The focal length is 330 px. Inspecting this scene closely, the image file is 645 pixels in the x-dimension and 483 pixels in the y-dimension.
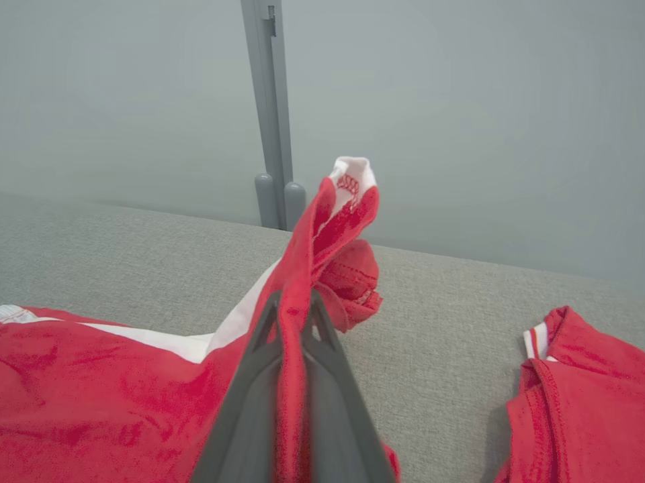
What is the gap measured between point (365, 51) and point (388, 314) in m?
0.368

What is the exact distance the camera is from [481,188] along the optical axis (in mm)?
550

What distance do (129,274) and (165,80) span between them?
42.9 centimetres

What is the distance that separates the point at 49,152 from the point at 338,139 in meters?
0.717

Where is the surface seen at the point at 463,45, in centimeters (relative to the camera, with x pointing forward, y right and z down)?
(43.3, 16.9, -23.6)

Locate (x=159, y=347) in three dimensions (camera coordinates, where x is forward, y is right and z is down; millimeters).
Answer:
(211, -111, 72)

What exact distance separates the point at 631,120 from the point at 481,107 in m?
0.174

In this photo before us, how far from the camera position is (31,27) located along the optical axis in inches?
21.41

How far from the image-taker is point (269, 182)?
25.80 inches

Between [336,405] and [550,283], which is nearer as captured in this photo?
[336,405]

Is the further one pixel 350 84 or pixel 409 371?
pixel 350 84

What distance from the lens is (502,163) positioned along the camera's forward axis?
20.27 inches

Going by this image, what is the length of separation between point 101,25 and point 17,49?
0.735 feet

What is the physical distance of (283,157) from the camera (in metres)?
0.620

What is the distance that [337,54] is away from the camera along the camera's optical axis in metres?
0.474

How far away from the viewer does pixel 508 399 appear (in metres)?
0.212

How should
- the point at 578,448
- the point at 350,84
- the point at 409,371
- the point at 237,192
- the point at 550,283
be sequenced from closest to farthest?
the point at 578,448 < the point at 409,371 < the point at 550,283 < the point at 350,84 < the point at 237,192

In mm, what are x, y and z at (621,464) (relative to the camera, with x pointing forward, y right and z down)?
(158, 145, 108)

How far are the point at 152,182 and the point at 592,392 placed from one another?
2.627 ft

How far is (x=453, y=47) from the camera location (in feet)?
1.431

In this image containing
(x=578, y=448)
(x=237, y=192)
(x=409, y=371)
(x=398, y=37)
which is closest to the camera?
(x=578, y=448)

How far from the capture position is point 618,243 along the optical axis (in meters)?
0.551

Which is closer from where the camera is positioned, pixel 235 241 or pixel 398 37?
pixel 235 241
